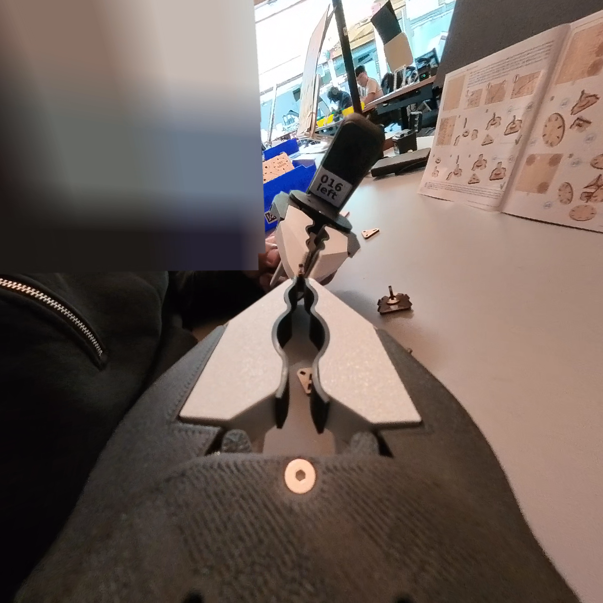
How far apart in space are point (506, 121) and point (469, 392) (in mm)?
333

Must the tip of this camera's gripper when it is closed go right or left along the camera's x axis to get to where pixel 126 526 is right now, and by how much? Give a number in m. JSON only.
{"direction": "left", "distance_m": 0.030}

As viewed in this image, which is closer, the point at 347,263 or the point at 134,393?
the point at 134,393

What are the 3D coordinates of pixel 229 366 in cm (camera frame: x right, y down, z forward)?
(-2.2, 2.0, 7.8)

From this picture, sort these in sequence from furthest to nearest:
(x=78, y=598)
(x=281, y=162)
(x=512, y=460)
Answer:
(x=281, y=162) > (x=512, y=460) > (x=78, y=598)

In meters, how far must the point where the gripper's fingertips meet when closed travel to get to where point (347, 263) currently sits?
0.225

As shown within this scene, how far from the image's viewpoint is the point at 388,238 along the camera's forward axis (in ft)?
1.242

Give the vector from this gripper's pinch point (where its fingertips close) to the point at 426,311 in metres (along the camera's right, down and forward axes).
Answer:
(0.117, 0.024, 0.086)

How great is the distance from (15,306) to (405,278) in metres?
0.329

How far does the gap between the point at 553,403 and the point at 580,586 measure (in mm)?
81

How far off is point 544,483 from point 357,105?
74.57 inches

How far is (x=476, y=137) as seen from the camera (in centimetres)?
34.5

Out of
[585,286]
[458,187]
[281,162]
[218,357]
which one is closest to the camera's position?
[218,357]

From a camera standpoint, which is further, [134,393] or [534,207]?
[534,207]

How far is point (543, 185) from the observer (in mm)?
271

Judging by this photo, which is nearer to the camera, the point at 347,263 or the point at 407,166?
the point at 347,263

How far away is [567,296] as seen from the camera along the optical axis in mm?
197

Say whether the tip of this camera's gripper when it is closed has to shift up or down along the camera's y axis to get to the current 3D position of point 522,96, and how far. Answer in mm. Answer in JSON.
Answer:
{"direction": "up", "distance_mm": 213}

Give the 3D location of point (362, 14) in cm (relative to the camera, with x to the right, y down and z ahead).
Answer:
(105.0, -490.5, 432.5)

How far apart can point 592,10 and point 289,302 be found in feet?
1.330

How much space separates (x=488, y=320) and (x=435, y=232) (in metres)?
0.175

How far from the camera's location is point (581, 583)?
0.324 ft

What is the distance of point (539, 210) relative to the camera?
0.910 feet

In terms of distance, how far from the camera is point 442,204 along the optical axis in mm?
400

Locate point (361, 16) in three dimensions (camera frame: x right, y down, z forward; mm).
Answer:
(1029, -4883, 4329)

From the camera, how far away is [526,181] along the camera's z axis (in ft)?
0.943

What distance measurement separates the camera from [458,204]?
379 millimetres
